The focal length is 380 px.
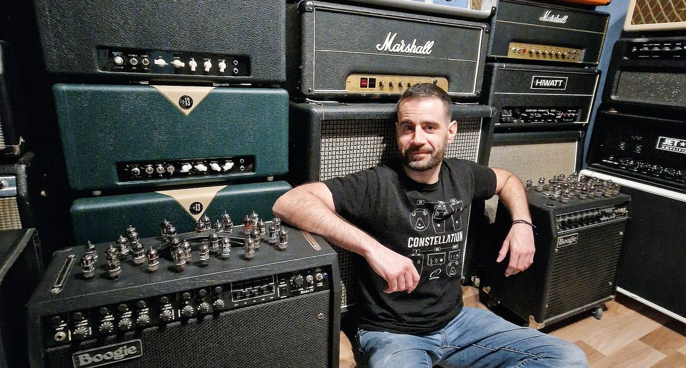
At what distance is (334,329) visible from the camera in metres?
1.02

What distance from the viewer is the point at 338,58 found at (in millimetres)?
1271

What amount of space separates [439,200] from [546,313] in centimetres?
74

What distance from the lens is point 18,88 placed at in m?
1.03

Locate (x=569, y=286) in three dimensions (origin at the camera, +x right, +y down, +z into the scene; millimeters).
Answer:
(945, 428, 1594)

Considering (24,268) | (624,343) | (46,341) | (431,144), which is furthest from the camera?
(624,343)

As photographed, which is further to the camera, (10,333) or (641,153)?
(641,153)

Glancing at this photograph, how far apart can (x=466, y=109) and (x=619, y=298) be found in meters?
1.36

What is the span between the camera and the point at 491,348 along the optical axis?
1.23m

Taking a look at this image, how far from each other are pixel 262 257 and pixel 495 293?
4.05 ft

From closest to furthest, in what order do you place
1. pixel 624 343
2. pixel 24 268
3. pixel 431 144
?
pixel 24 268
pixel 431 144
pixel 624 343

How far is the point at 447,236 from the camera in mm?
1313

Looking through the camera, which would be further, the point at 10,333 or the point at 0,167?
the point at 0,167

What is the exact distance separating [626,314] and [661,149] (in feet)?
2.58

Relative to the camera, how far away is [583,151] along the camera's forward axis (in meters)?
2.04

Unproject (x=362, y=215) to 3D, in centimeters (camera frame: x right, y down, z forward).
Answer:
(6, 10, 123)

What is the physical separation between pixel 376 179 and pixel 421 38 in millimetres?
555

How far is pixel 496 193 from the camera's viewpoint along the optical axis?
154cm

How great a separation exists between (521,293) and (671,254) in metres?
0.69

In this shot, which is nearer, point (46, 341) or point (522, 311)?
point (46, 341)

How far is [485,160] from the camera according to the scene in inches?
63.0

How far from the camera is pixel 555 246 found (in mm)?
1476

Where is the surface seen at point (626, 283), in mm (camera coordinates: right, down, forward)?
(1370, 477, 1841)
